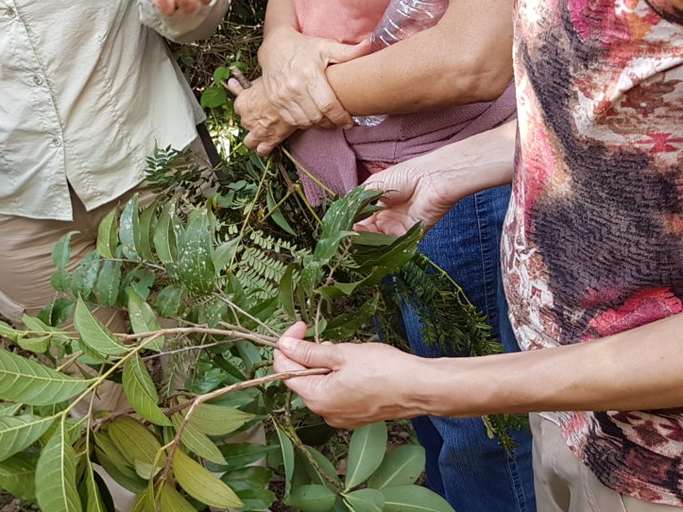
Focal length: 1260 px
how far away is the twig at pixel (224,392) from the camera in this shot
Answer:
140 cm.
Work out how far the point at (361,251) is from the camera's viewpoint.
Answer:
161 cm.
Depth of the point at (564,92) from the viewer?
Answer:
136 cm.
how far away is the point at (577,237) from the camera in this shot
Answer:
142 cm.
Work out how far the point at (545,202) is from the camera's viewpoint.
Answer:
146 cm.
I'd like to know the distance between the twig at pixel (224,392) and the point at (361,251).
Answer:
32 cm.
